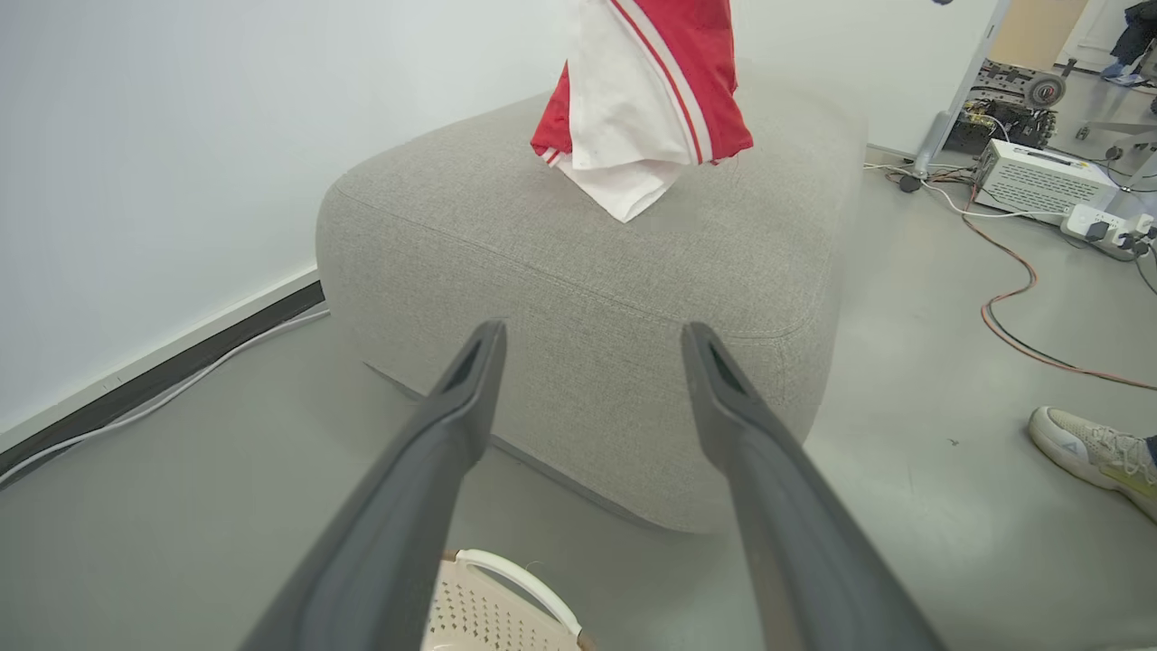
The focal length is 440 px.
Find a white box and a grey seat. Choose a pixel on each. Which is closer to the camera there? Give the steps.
White box: pixel (1039, 176), depth ≈ 122.5 cm
Grey seat: pixel (578, 272), depth ≈ 35.4 cm
Depths: 35.4 < 122.5
Answer: grey seat
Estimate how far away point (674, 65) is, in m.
0.319
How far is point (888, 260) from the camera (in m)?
1.054
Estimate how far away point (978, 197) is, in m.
1.342
